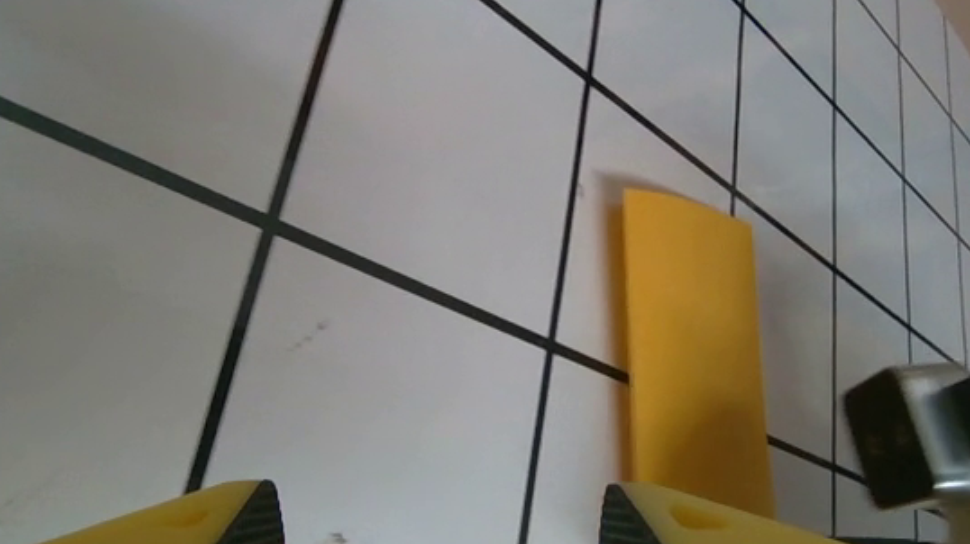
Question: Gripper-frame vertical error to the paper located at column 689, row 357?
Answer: The gripper should go 7.0 cm down.

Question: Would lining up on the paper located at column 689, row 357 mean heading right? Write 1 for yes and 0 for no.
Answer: 1

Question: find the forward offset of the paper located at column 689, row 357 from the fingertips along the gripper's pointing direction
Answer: Around 13.8 cm forward.

